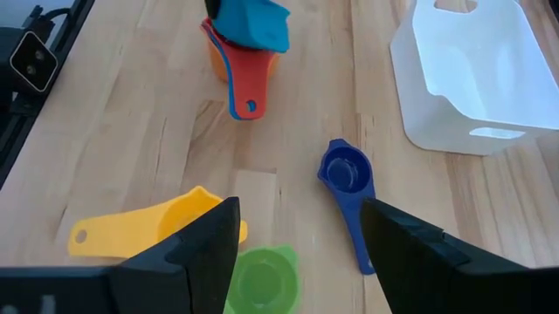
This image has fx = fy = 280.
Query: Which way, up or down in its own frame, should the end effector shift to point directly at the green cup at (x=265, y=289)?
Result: Down
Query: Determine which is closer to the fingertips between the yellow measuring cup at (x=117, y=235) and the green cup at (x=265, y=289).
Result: The green cup
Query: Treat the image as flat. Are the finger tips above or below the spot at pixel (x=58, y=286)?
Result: Above
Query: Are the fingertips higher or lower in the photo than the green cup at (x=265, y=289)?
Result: Higher
